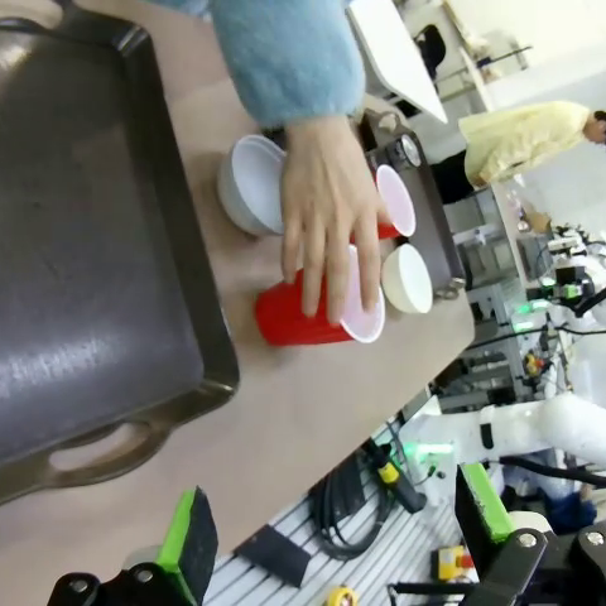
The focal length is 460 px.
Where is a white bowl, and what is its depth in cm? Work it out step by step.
Pixel: (405, 277)
Endpoints: (400, 246), (411, 312)
Apparent span = √((411 − 400)² + (312 − 246)²) = 67 px
Real span ≈ 10.1 cm
Depth = focal length × real span / apparent span = 460 × 10.1 / 67 = 69.3 cm
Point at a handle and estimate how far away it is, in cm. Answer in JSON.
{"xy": [150, 436], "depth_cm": 33.4}
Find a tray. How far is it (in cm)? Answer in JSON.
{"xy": [68, 322], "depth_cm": 30.1}
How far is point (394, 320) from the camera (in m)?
0.69
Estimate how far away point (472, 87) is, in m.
3.88
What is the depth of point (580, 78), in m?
3.39
